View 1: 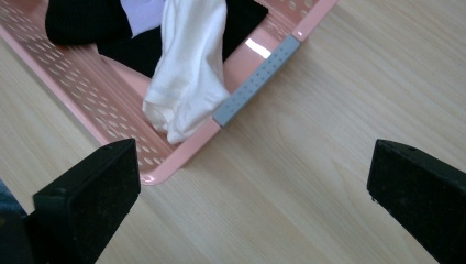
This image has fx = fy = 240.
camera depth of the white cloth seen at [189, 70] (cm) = 22.4
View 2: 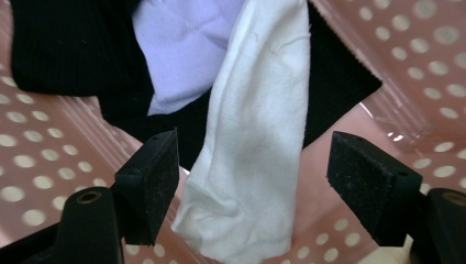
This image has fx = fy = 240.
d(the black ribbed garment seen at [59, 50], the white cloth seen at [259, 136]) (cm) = 13.7
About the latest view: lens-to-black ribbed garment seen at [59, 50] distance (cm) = 15.1
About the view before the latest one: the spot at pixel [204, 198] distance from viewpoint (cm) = 23.4
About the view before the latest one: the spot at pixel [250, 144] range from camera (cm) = 23.7
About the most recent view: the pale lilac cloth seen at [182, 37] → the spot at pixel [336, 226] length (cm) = 15.5
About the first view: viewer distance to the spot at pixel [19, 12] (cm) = 25.6
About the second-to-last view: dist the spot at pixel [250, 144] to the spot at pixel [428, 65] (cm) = 19.0
